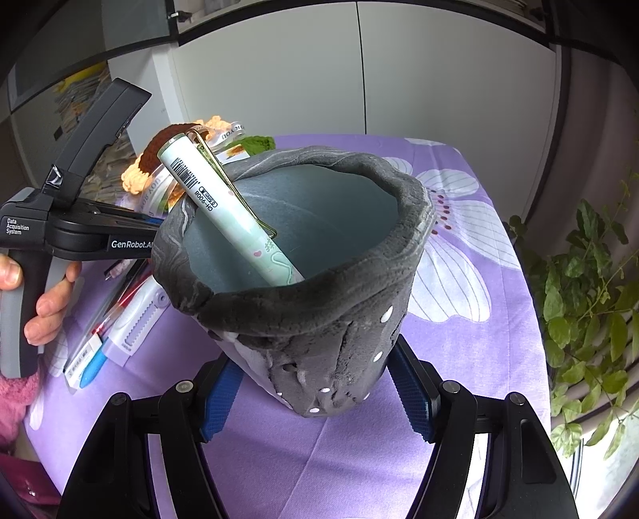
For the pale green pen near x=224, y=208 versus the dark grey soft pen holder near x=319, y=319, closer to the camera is the dark grey soft pen holder.
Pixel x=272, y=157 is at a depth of 80 millimeters.
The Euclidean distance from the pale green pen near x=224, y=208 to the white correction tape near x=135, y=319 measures 135 millimeters.
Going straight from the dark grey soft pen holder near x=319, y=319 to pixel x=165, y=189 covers 280 millimeters.
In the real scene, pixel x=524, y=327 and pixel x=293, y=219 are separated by 163 millimeters, point to point.
